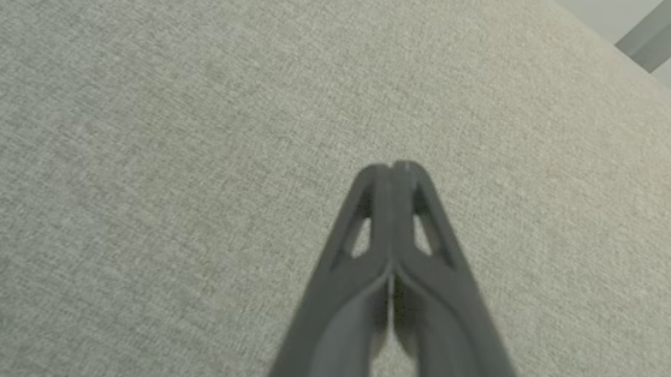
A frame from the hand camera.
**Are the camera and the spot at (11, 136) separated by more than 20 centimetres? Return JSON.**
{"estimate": false}

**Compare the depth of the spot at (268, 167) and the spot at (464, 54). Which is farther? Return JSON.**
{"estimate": "spot at (464, 54)"}

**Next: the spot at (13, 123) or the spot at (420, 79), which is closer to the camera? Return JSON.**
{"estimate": "spot at (13, 123)"}

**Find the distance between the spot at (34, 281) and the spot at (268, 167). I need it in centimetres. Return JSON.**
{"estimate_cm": 8.1}

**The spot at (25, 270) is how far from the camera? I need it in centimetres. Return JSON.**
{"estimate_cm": 16.0}

